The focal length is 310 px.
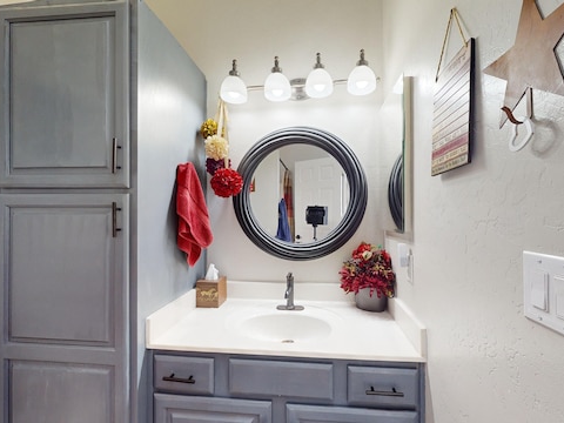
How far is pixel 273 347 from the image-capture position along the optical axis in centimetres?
118

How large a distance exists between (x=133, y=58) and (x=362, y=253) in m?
1.28

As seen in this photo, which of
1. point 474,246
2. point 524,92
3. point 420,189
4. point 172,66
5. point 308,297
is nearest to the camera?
point 524,92

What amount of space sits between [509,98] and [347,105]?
1205mm

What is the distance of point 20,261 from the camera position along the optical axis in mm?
1181

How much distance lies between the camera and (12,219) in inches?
46.7

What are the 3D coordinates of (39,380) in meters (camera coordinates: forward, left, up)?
(1.18, 0.90, -0.63)

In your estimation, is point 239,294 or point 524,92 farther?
point 239,294

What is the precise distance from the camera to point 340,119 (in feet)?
5.60

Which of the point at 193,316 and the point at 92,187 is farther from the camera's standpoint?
the point at 193,316

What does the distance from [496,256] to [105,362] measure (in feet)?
4.19

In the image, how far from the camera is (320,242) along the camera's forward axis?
5.55 ft

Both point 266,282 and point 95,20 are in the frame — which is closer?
point 95,20

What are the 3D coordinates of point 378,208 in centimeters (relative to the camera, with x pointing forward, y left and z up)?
(168, -53, 2)

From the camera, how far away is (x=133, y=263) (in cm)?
114

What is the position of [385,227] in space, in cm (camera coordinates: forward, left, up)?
(158, -54, -8)

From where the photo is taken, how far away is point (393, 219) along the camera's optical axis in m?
1.44

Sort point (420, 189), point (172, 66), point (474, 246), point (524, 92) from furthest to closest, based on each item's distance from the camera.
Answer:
1. point (172, 66)
2. point (420, 189)
3. point (474, 246)
4. point (524, 92)

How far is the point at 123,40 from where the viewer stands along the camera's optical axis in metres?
1.13

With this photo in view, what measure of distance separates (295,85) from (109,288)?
1.33 metres

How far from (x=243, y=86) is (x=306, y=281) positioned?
112 cm

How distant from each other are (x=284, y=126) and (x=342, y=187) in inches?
18.5

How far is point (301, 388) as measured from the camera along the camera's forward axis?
1135 millimetres
